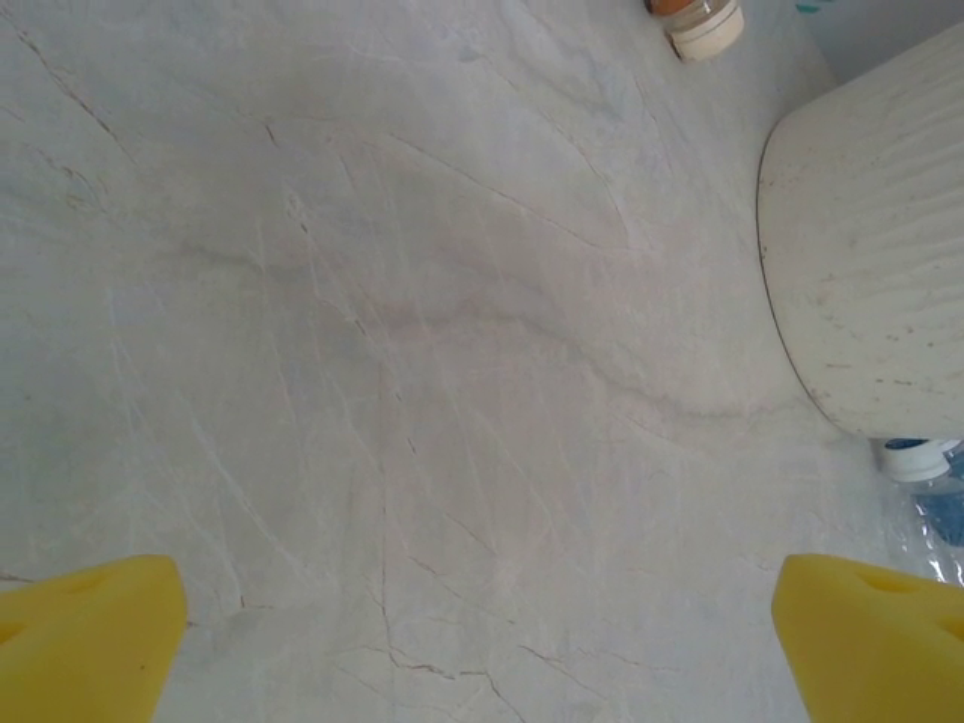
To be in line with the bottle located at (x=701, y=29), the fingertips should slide 10.9 cm to the right.
